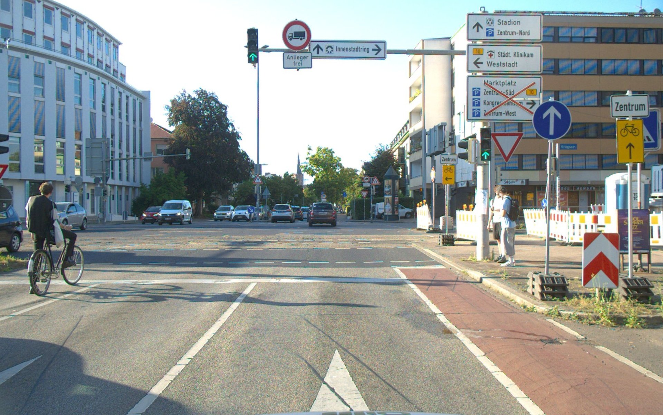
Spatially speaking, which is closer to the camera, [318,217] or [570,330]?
[570,330]

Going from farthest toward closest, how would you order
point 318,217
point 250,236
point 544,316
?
point 318,217
point 250,236
point 544,316

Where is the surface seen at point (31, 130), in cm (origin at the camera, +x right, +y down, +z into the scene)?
(-2963, -677, 5413)

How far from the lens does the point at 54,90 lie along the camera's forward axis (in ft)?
185

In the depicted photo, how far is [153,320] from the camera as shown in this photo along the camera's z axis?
7.33m

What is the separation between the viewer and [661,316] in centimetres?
734

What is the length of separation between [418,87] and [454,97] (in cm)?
926

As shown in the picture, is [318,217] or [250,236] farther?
[318,217]

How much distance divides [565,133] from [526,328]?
118 inches

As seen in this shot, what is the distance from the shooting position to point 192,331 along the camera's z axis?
266 inches

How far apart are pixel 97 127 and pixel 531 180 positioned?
153ft

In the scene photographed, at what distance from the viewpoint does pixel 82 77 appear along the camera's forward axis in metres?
60.1

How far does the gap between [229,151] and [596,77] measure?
47218 mm

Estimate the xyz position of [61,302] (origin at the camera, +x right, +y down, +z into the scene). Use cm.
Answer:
(-421, 143, 852)

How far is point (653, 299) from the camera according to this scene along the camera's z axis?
8.01 m

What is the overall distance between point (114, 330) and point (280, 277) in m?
4.87

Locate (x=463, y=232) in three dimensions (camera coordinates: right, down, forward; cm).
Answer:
(471, 100, 2075)

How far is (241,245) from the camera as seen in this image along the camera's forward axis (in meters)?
19.1

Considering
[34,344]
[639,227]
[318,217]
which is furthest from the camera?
[318,217]

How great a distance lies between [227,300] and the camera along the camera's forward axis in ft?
28.2

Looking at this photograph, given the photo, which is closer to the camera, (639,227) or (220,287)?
(220,287)

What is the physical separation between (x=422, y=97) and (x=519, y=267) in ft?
158

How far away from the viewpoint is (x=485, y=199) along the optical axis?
54.1 meters
